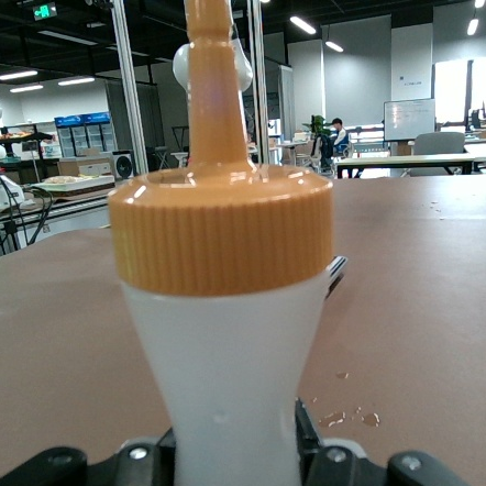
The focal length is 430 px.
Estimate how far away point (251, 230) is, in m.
0.091
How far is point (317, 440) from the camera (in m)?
0.130
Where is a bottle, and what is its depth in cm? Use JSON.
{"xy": [222, 239], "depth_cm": 9.0}
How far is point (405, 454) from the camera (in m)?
0.117
